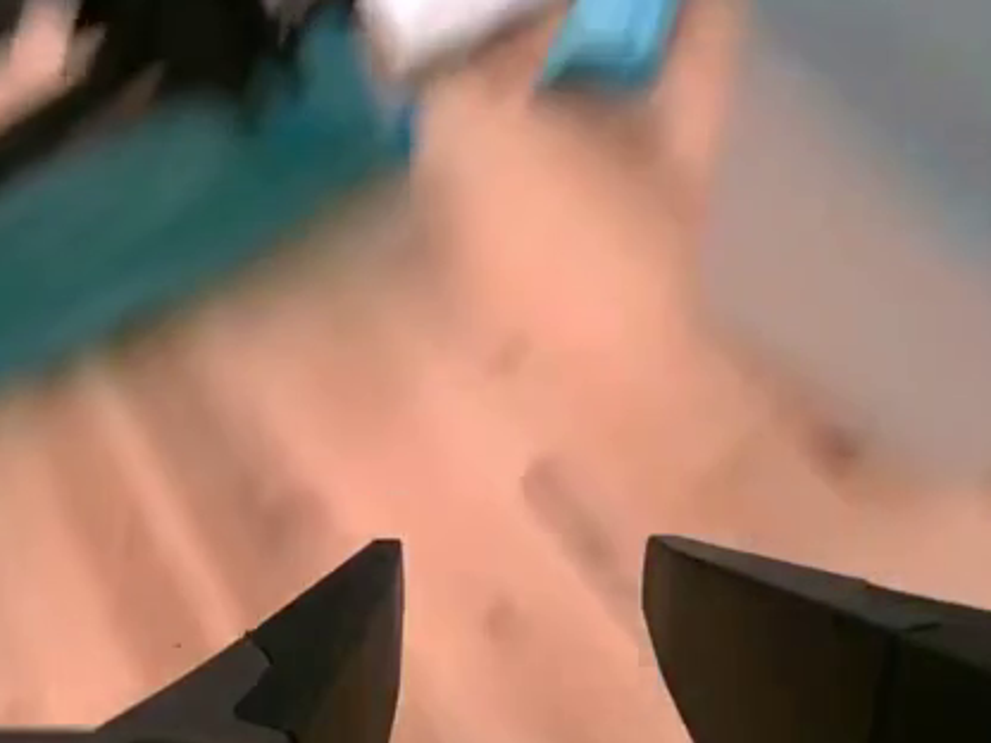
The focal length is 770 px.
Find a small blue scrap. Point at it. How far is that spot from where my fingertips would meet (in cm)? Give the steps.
Where the fingertips would meet: pixel (526, 564), depth ≈ 10.9 cm
Small blue scrap: pixel (608, 48), depth ≈ 45.1 cm
Forward = object depth - fingertip depth = 45.1 - 10.9 = 34.2 cm
Right of the fingertips ≈ 8.1 cm
Down from the fingertips ≈ -24.4 cm
Total distance = √(forward² + right² + down²) = √(34.2² + 8.1² + (-24.4)²) = 42.8 cm
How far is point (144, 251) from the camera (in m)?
0.429
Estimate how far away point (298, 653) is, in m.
0.073
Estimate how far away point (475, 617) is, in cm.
39.1
